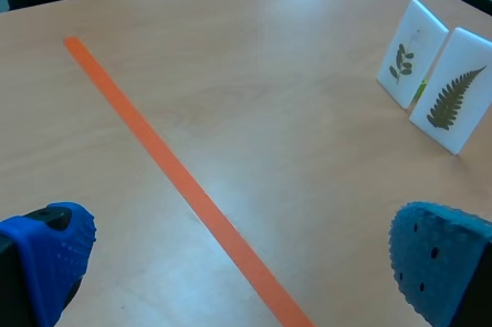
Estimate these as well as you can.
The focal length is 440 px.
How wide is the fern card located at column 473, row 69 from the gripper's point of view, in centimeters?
6.1 centimeters.
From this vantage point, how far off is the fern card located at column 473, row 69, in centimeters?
39.8 centimeters.
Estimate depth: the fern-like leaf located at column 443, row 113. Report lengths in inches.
17.2 inches.
